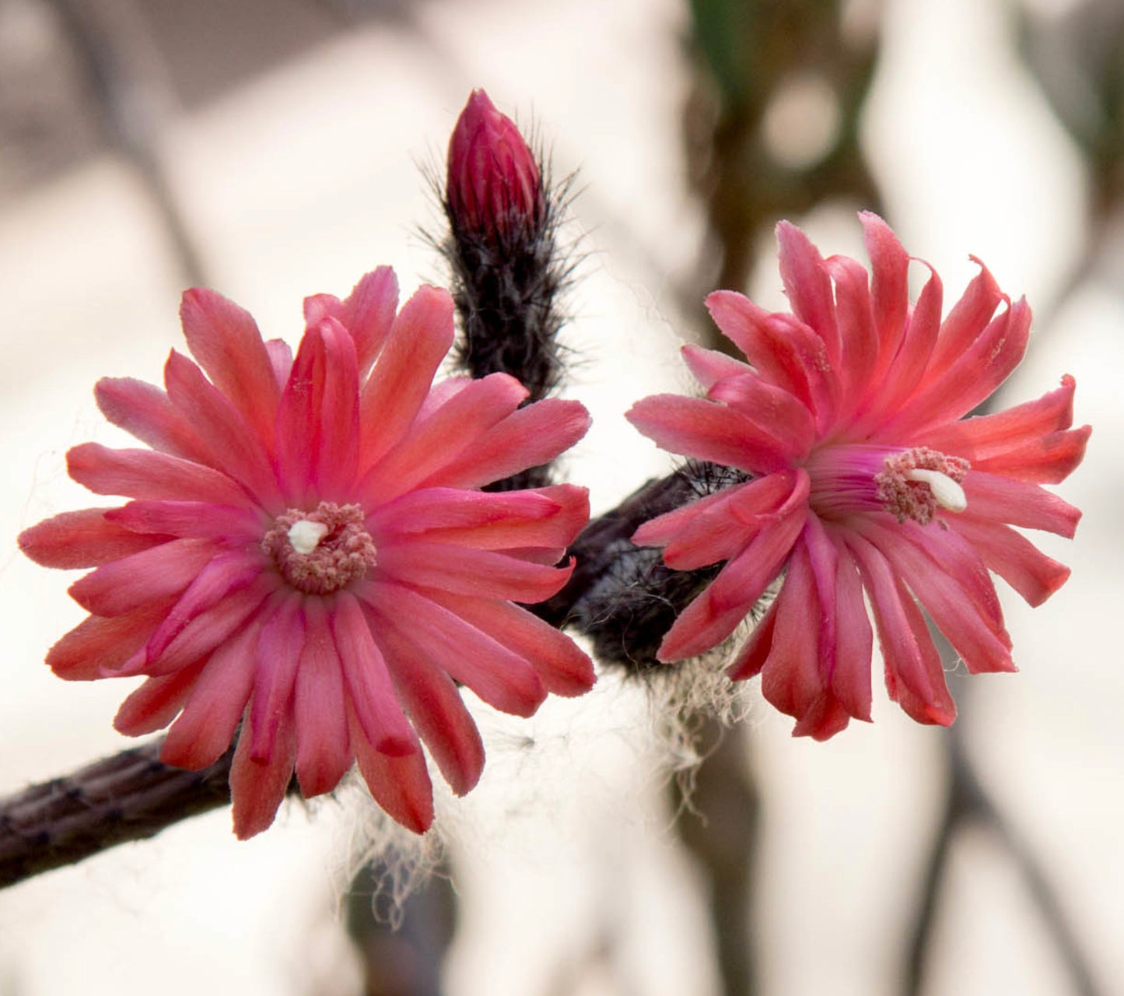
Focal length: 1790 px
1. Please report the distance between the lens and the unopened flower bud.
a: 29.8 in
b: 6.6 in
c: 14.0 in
b
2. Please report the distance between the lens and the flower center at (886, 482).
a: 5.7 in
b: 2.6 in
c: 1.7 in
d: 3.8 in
a
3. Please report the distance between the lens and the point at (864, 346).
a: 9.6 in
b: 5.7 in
b
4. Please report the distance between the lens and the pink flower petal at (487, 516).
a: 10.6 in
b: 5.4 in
b
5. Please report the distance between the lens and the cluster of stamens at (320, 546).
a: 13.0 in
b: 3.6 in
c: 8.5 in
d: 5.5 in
d
